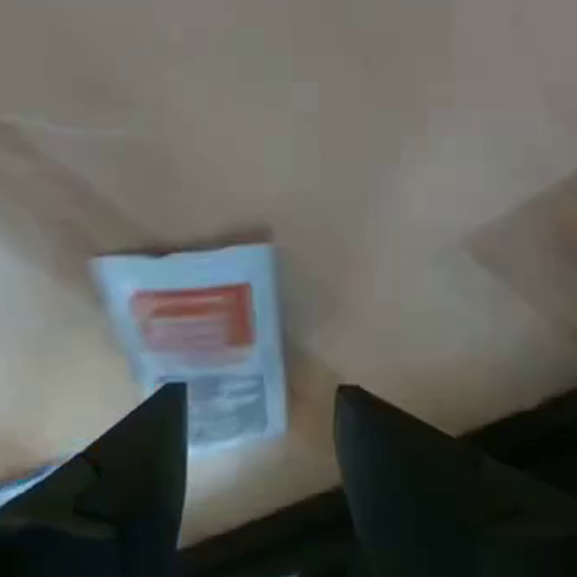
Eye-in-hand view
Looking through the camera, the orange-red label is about 0.091 m away.
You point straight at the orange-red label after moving 0.013 m left and 0.022 m up.
